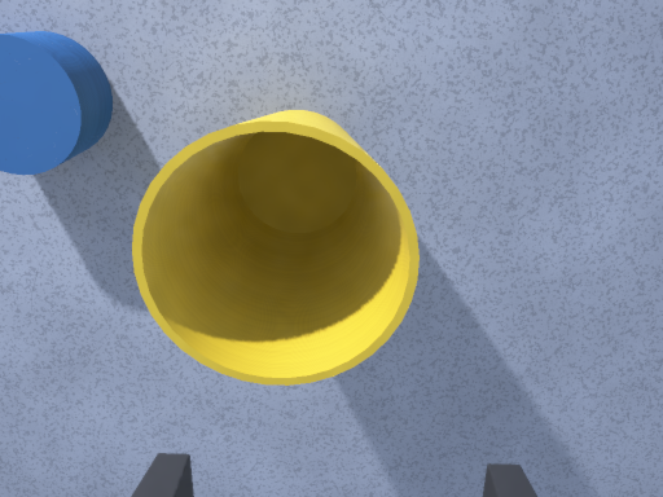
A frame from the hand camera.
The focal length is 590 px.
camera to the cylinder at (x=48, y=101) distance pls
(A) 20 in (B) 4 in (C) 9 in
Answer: (C) 9 in
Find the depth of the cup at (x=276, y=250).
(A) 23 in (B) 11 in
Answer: (B) 11 in
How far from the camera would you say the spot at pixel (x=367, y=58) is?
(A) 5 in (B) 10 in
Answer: (B) 10 in
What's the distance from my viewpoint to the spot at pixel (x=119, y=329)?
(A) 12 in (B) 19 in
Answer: (A) 12 in
